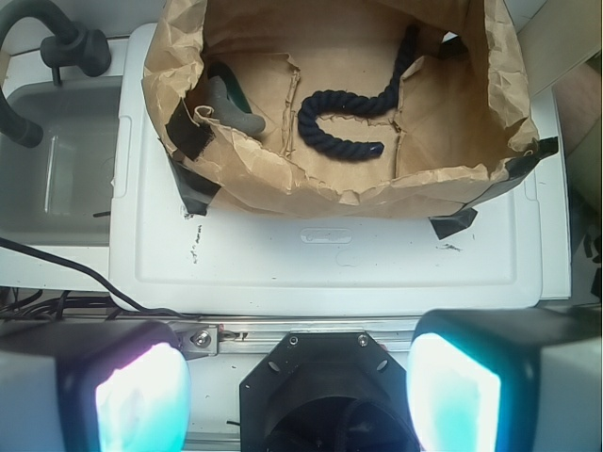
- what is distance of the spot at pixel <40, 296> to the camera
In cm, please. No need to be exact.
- 30 cm from the camera.
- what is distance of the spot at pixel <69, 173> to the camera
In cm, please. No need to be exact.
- 33 cm from the camera.
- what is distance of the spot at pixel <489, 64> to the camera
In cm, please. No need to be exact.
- 19 cm from the camera.
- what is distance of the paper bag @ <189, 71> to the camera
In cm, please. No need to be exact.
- 19 cm from the camera.
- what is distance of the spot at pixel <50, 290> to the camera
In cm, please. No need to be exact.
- 30 cm from the camera.
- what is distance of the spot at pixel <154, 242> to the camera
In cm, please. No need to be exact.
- 29 cm from the camera.
